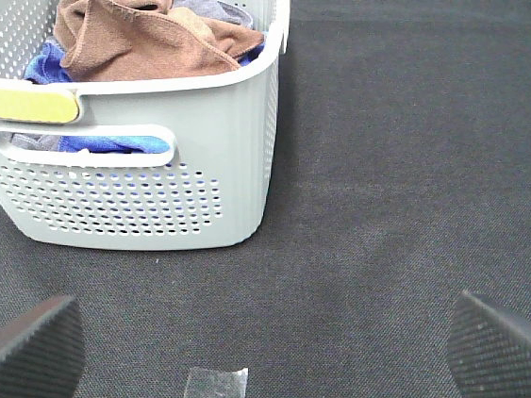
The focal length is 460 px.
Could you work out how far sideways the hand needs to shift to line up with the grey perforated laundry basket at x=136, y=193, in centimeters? left 9.6 centimeters
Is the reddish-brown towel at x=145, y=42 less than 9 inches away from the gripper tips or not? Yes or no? no
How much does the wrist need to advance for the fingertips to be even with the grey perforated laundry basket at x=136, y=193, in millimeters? 234 millimeters
